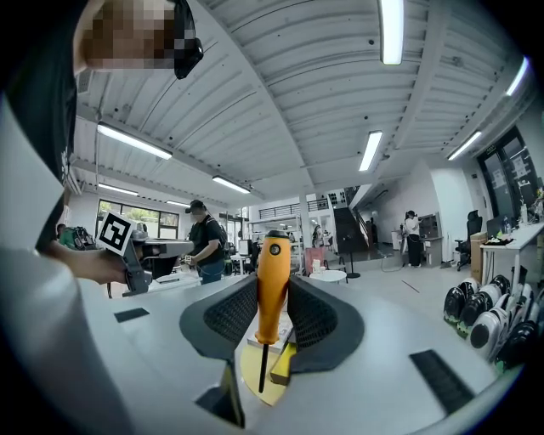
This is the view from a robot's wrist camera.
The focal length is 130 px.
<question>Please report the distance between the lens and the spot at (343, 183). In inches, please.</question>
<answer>Close to 151.7in.</answer>
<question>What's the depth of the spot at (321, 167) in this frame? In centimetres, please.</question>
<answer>Roughly 318.6cm.</answer>
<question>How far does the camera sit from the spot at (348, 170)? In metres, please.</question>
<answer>Roughly 3.274m.</answer>
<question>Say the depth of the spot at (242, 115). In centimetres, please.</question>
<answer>Approximately 158.0cm.</answer>
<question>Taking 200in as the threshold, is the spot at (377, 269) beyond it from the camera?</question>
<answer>Nope.</answer>
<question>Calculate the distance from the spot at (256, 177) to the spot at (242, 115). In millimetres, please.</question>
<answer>Straight line: 2000mm.</answer>
